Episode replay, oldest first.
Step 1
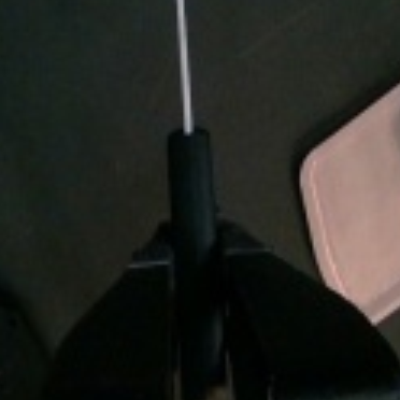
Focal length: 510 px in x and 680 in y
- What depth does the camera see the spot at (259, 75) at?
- 374 millimetres.
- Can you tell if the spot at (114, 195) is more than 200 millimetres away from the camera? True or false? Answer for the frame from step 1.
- True.
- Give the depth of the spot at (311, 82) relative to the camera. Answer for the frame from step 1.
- The camera is 383 millimetres from the spot at (311, 82).
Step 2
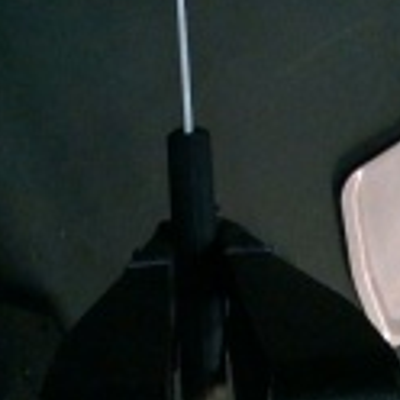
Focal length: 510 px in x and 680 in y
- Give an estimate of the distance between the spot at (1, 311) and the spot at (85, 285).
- Roughly 62 millimetres.
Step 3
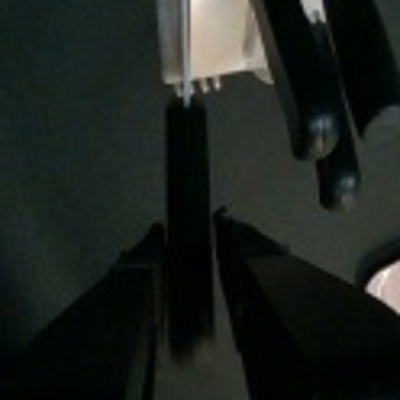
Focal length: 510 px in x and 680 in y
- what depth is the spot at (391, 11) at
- Roughly 301 millimetres from the viewpoint.
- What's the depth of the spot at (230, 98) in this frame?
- The depth is 316 millimetres.
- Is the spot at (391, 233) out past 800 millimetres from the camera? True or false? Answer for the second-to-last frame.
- False.
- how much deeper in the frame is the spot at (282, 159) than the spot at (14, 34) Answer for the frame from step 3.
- 52 millimetres behind.
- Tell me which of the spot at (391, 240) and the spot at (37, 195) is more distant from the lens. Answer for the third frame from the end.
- It's the spot at (391, 240).
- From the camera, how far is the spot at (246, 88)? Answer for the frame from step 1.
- That's 375 millimetres.
